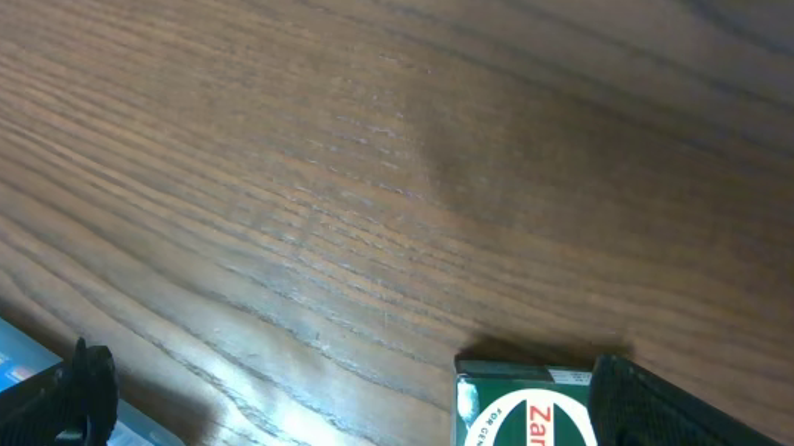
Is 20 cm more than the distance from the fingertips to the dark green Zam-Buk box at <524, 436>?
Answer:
Yes.
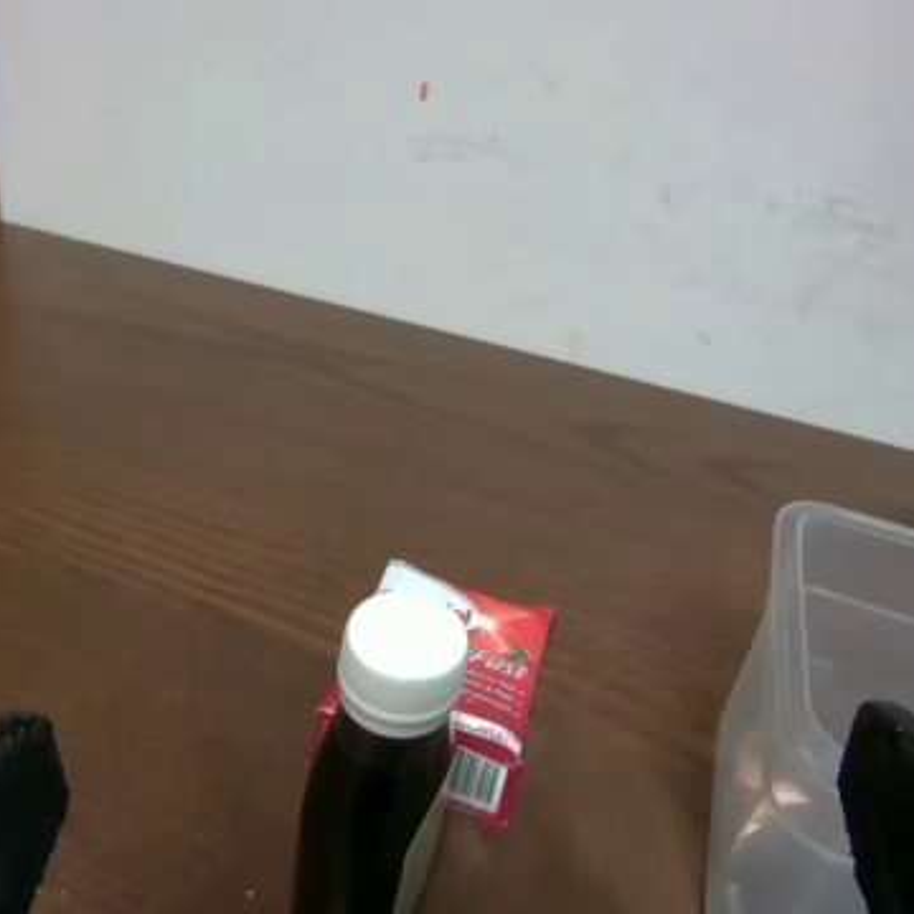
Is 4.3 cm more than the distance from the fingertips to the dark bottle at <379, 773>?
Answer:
No.
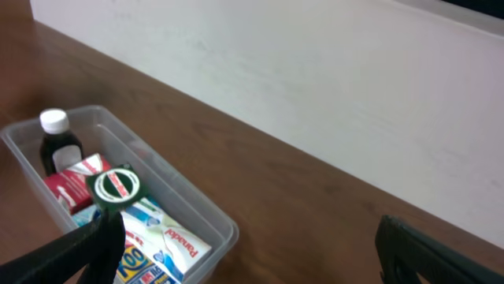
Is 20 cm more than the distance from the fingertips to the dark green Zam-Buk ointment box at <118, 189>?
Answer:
No.
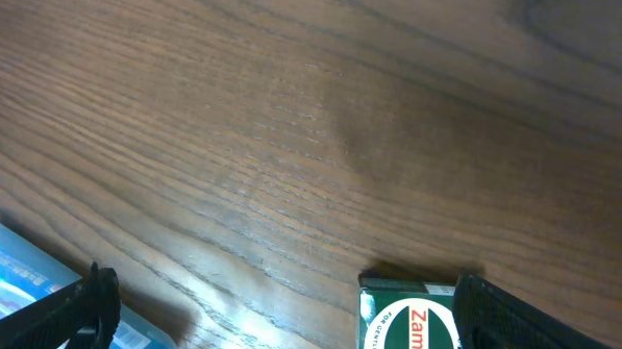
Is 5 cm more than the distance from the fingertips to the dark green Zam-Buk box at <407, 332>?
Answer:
No.
